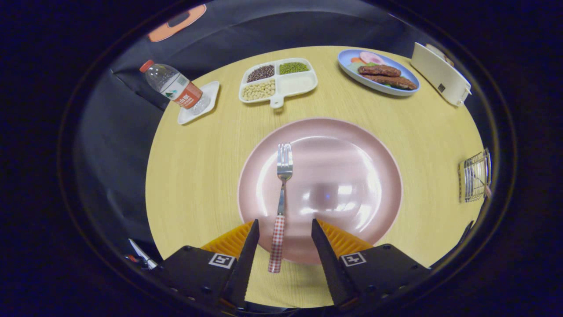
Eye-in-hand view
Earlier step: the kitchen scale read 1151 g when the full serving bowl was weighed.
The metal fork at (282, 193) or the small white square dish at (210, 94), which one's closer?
the metal fork
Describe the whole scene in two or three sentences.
A light wooden table holds a large pink plate with a fork lying on it, and two gripper fingers reach in from the bottom. Around the plate are a clear bottle with a red cap, a white divided tray of beans, a blue plate of food, a white appliance-like object and a small wire rack. Dark fabric surrounds the table.
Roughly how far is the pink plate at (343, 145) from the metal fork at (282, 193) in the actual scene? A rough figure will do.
approximately 12 centimetres
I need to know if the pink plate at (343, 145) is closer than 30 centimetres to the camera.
yes
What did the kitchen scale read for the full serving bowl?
The kitchen scale read 1151 g.
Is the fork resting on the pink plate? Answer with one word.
Yes
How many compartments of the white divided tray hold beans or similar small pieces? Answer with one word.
Three
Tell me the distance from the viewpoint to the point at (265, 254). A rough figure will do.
approximately 18 centimetres
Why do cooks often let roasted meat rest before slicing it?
Resting helps the meat keep more of its juices when it is cut.
